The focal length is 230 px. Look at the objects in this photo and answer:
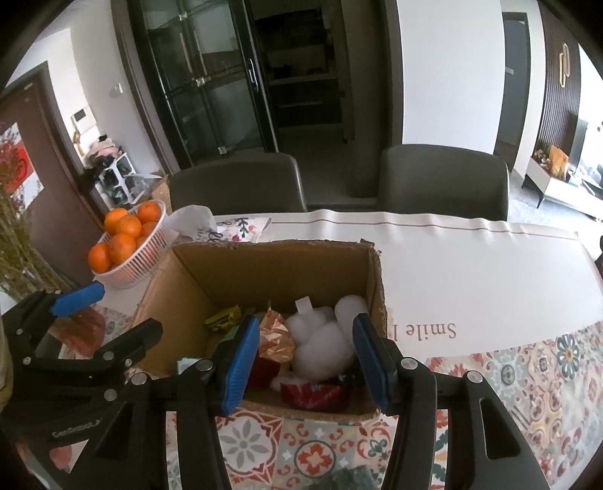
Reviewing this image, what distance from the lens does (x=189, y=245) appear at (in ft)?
0.800

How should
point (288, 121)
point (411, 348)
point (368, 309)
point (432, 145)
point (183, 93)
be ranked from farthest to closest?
1. point (288, 121)
2. point (183, 93)
3. point (432, 145)
4. point (411, 348)
5. point (368, 309)

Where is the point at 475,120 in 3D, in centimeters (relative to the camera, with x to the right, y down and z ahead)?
(90.7, -73.9, 81.3)

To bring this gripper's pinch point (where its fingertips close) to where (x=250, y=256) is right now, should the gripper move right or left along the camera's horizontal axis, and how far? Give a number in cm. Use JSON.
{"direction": "left", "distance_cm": 5.8}

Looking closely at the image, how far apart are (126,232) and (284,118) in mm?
2877

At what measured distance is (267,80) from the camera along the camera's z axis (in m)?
1.017

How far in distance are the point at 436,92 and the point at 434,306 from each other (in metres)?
1.097

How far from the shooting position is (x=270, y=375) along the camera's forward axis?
0.246 metres

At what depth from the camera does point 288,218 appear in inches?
18.97

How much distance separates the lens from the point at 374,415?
11.4 cm

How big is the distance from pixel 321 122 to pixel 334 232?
2.791m

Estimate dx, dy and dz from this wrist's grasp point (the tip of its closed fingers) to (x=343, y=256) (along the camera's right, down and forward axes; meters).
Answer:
(0.036, -0.039, 0.091)

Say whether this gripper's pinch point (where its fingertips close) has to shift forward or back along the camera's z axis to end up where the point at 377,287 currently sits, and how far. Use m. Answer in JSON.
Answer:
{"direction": "forward", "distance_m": 0.055}

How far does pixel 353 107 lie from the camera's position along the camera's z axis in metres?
1.141

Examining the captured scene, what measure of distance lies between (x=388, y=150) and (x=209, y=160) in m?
1.385

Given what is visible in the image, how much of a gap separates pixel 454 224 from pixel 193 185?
0.608 meters

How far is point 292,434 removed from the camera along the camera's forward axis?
0.226m

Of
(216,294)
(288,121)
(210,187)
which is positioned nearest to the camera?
(216,294)

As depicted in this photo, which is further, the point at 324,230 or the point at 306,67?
the point at 306,67

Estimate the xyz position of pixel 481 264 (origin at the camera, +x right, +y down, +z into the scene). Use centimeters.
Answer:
(32.2, 0.9, 33.5)

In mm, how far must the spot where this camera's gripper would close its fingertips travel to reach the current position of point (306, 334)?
124

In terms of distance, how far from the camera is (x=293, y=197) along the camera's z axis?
18.96 inches

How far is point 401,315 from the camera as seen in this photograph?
309mm

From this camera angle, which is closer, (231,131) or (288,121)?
(231,131)

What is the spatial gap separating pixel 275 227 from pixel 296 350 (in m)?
0.286

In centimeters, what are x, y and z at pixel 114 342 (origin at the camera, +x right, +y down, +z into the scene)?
(-10.5, 4.6, 9.0)

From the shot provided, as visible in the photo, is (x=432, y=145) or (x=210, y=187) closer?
(x=432, y=145)
